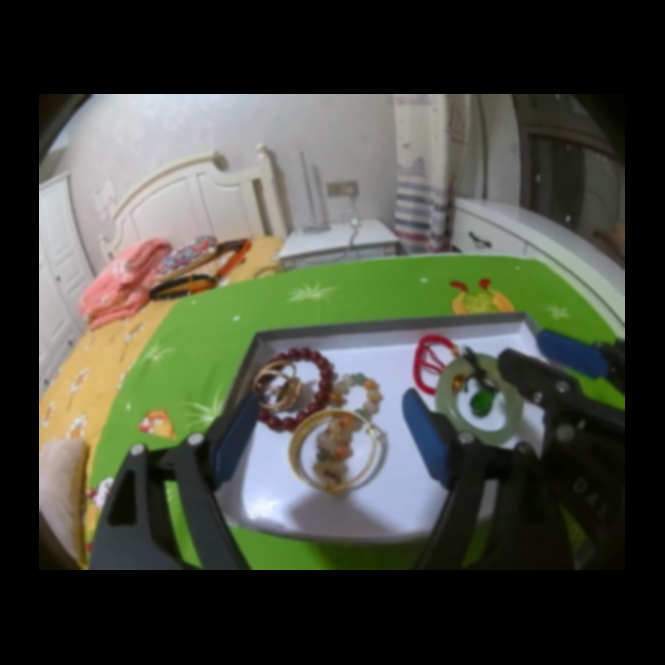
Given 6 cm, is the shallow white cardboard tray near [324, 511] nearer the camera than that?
no
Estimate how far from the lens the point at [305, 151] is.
89.2 cm
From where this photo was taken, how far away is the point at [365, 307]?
27.1 cm
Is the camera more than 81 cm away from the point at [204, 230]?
yes
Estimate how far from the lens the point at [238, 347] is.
25.0 cm
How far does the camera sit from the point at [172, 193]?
90.5 cm
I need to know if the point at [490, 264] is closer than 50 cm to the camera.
yes
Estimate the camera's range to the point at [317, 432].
15.9 cm
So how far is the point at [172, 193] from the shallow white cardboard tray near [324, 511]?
157.6 cm
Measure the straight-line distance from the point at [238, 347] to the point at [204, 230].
126.7 cm
